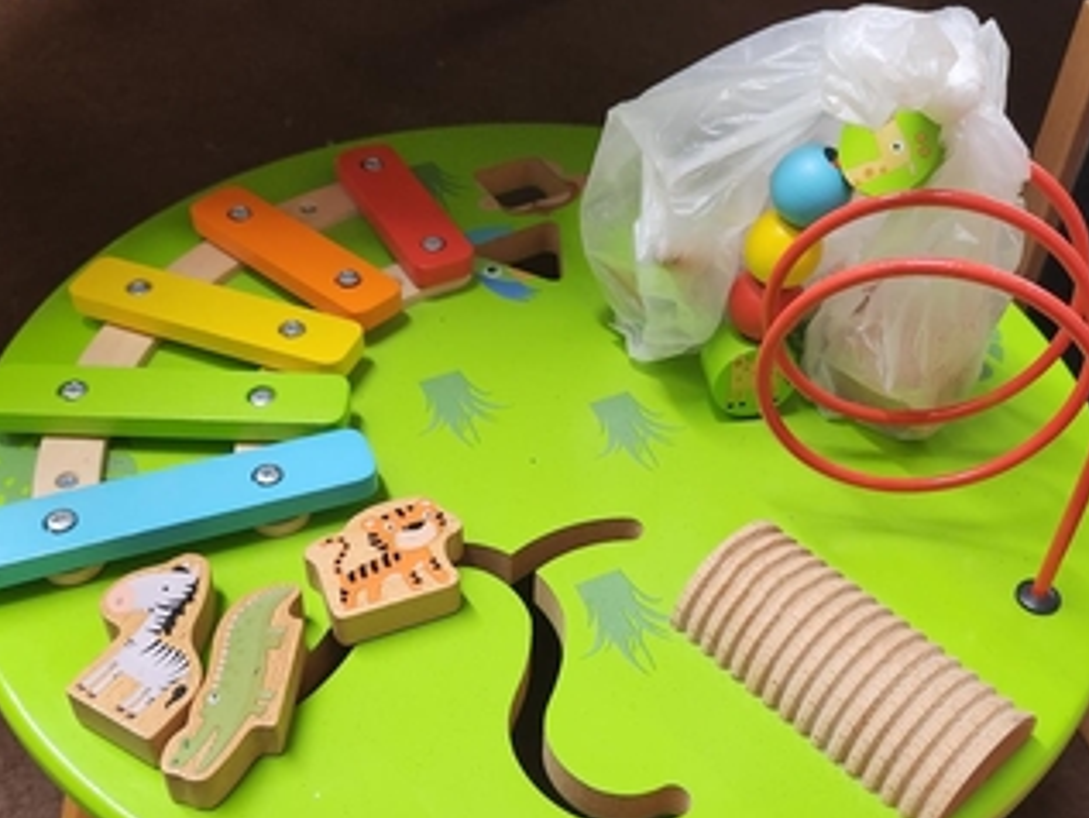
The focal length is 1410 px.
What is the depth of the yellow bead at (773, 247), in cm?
61.2
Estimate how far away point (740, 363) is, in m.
0.643
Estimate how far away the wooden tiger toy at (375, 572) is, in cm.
56.9
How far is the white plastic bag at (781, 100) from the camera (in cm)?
62.3
